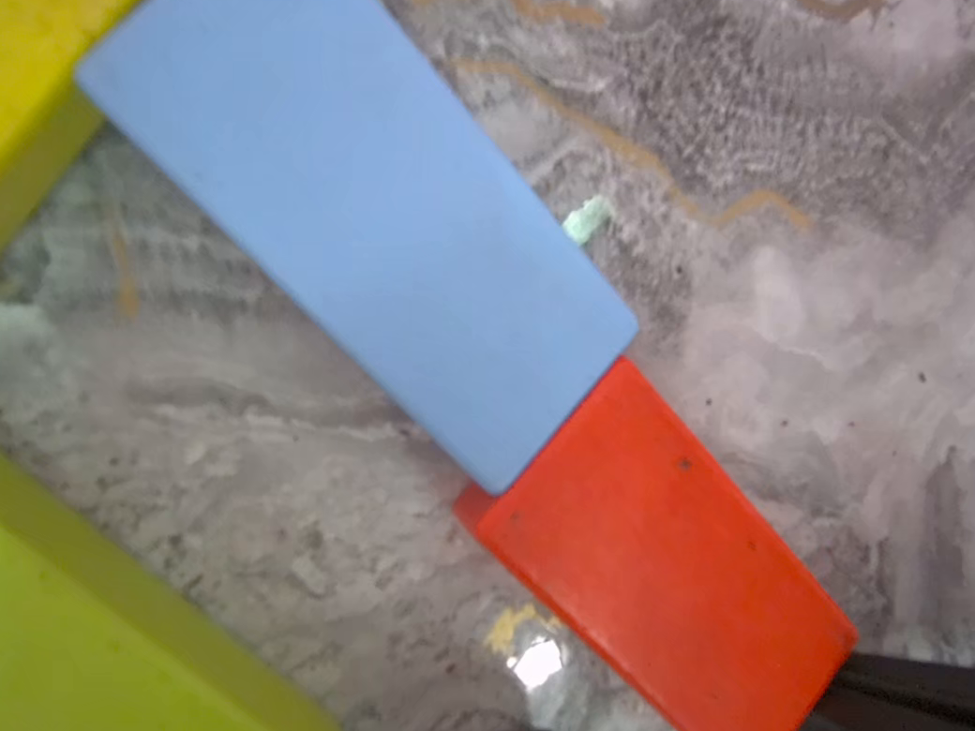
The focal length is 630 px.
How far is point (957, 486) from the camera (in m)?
0.124
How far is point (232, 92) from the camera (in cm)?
6.5
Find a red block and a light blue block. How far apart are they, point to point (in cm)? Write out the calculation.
Red block: at (622, 528), depth: about 8.3 cm
Light blue block: at (261, 75), depth: about 6.5 cm
Difference across the image: about 6.2 cm
Depth difference = 8.3 - 6.5 = 1.8 cm
Distance = sqrt(difference across the image^2 + depth difference^2) = sqrt(6.2^2 + 1.8^2) = 6.5 cm
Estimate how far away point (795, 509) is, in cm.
11.1
